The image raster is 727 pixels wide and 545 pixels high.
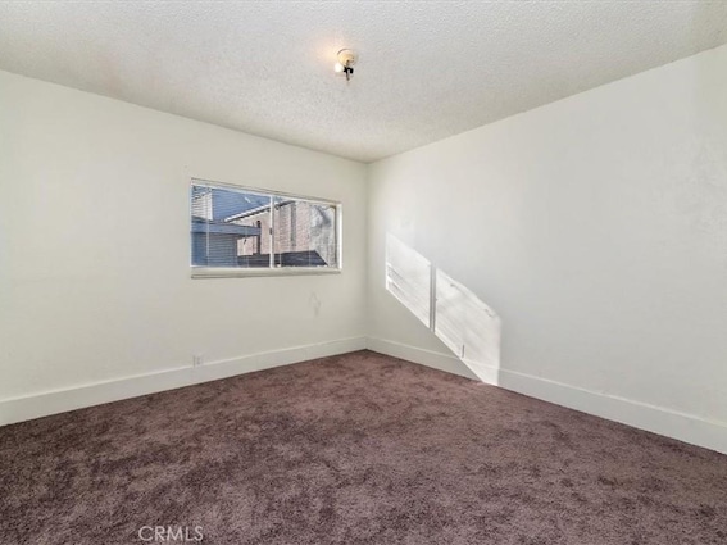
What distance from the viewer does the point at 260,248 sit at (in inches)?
153

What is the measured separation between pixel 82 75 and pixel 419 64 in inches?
93.9

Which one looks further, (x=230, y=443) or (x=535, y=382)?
(x=535, y=382)

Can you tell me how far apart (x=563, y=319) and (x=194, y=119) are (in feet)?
12.1

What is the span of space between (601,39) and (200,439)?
3.48 meters

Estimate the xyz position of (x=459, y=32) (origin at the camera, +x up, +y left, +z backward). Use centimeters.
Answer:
(138, -55, -206)

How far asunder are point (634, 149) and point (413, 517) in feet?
9.01

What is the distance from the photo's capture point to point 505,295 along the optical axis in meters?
3.27

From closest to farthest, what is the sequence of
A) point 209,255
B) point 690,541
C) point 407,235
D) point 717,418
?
1. point 690,541
2. point 717,418
3. point 209,255
4. point 407,235

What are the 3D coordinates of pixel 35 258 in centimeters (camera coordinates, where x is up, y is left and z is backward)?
(10, 241, -263)

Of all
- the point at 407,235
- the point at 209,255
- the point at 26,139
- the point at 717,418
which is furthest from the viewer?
the point at 407,235

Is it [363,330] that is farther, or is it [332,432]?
[363,330]

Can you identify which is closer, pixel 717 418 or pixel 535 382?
pixel 717 418

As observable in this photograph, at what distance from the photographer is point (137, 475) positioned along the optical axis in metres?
1.91

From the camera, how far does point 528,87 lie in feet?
8.88

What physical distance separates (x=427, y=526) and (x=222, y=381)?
2.49 m

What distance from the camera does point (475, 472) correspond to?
6.38ft

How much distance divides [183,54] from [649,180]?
3208mm

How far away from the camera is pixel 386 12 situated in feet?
6.22

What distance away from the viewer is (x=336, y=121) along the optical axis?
335cm

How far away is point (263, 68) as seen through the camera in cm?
245

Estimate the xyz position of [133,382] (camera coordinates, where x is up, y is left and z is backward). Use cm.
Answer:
(-93, 193, -302)

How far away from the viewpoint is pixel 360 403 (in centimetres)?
292
